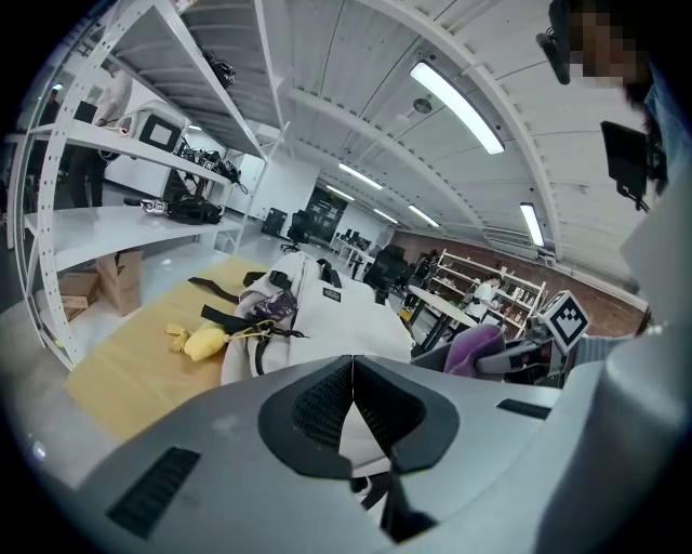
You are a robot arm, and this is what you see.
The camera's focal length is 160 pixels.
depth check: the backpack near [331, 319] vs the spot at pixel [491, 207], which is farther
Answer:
Probably the spot at pixel [491, 207].
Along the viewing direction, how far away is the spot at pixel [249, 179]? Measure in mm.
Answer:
The depth is 4223 mm.
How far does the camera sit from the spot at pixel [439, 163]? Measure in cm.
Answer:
Its depth is about 236.9 cm.
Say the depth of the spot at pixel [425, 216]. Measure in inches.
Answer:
Roughly 176.8 in.
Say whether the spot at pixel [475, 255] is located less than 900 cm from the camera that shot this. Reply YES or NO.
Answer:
YES.
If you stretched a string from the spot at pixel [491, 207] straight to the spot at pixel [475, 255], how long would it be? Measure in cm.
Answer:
It comes to 162.8 cm.
